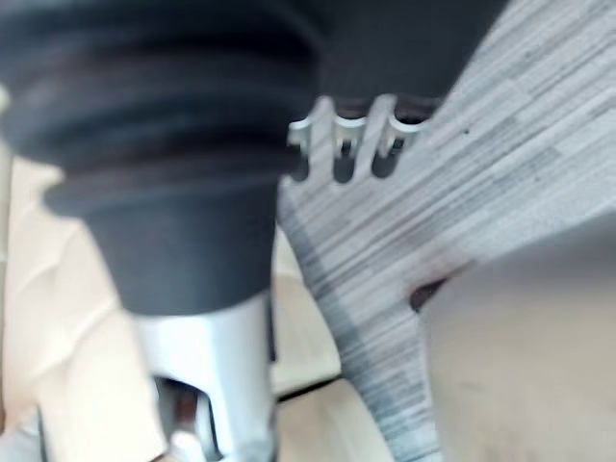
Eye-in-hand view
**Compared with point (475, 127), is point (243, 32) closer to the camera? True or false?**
true

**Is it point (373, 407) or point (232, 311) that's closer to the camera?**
point (232, 311)

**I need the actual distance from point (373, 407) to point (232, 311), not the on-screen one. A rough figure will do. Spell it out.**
sixty-four centimetres

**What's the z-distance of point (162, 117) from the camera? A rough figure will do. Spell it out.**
four centimetres

